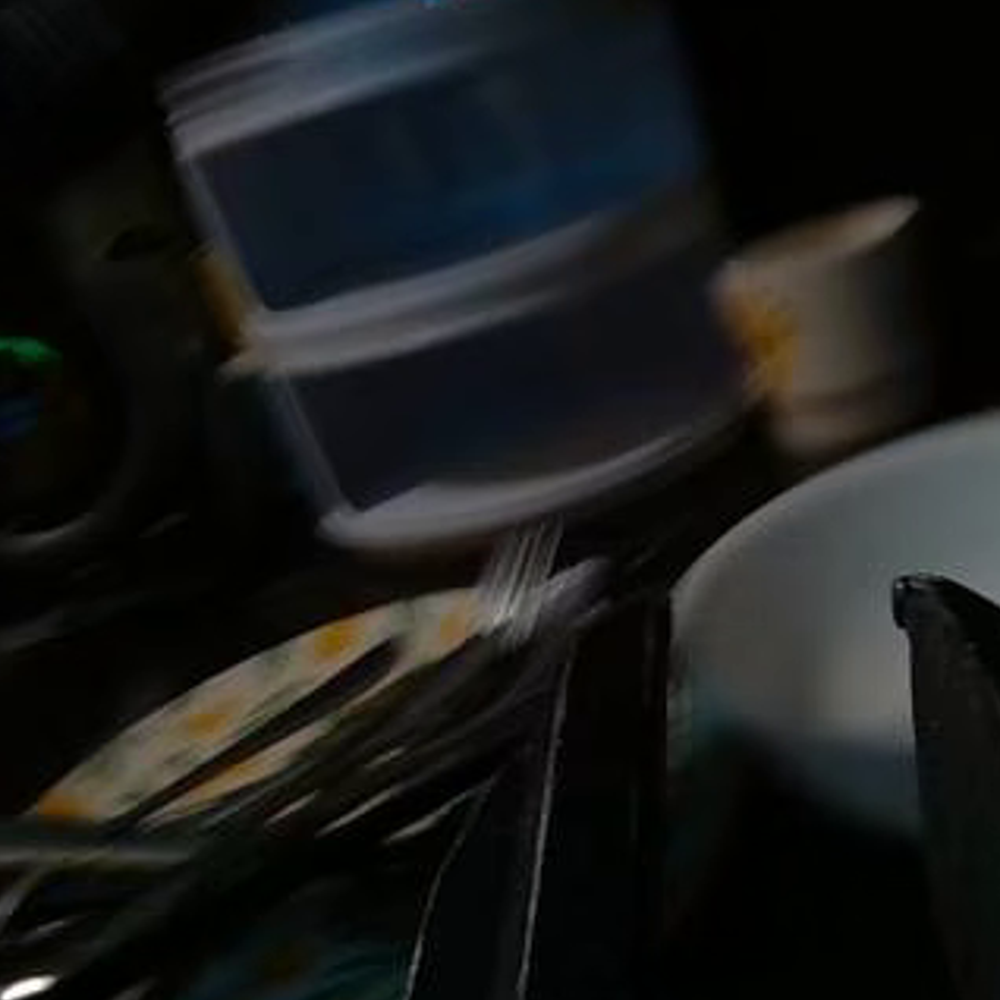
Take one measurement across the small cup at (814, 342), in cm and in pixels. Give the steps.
Physical size: about 7.6 cm
Edges: (750, 368), (922, 299)
Apparent size = sqrt((922 - 750)^2 + (368 - 299)^2) = 185 px
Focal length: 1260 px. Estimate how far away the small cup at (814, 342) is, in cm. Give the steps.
Depth = focal length * physical size / apparent size = 1260 * 7.6 / 185 = 51.8 cm
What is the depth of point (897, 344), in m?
0.511
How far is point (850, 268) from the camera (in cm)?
49.6
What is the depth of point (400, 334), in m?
0.479
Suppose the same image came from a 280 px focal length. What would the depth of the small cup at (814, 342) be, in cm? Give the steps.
Depth = focal length * physical size / apparent size = 280 * 7.6 / 185 = 11.5 cm
